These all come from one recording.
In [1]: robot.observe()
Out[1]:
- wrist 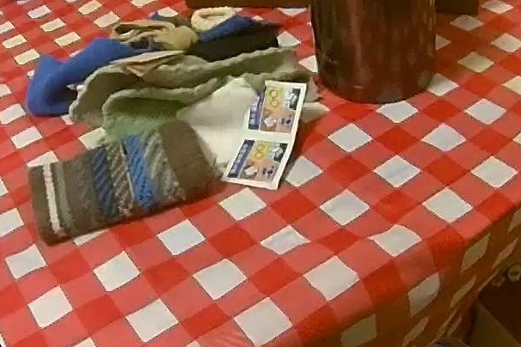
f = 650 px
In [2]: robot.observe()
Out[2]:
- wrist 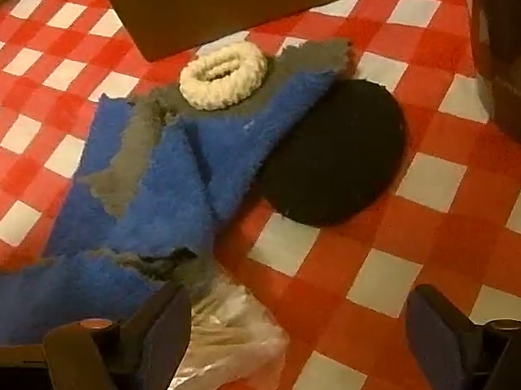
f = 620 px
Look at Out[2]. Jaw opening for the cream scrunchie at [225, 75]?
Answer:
5.3 cm
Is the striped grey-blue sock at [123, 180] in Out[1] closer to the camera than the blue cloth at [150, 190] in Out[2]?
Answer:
no
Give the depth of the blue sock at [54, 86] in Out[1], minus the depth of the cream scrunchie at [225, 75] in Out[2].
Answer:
24.8 cm
